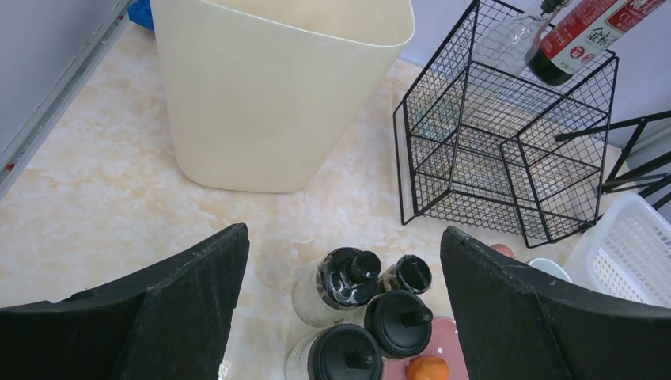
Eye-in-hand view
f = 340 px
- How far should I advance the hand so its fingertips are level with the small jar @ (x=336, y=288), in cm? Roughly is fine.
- 5 cm
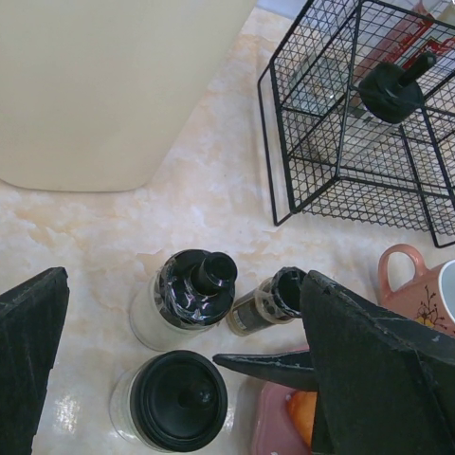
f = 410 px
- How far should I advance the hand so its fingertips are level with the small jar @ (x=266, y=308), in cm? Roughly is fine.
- 9 cm
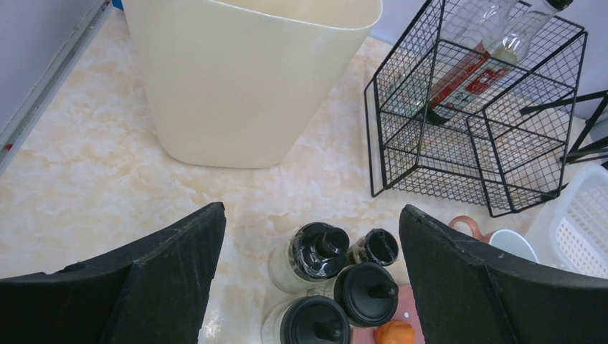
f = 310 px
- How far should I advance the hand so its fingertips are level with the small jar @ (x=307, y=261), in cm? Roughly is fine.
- 5 cm
